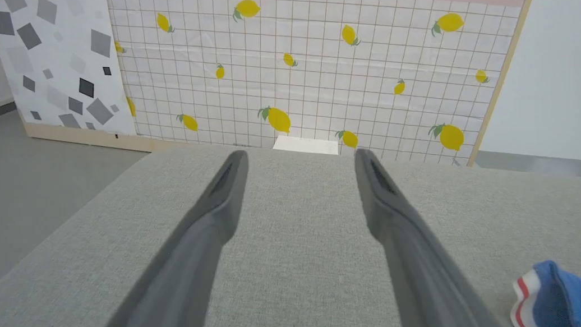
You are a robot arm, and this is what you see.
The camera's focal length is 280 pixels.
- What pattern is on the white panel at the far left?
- Scattered grey and black squares
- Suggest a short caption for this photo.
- Gripper facing a lemon-patterned panel
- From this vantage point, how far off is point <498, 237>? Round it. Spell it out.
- Thirty centimetres
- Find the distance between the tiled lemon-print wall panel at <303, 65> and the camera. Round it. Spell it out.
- Eighty-six centimetres
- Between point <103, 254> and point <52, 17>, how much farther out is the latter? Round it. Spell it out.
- Sixty centimetres
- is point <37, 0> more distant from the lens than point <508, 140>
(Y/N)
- N
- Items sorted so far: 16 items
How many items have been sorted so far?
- So far, 16 items have been sorted.
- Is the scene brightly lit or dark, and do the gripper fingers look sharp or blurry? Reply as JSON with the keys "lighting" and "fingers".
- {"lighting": "bright", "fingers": "blurry"}
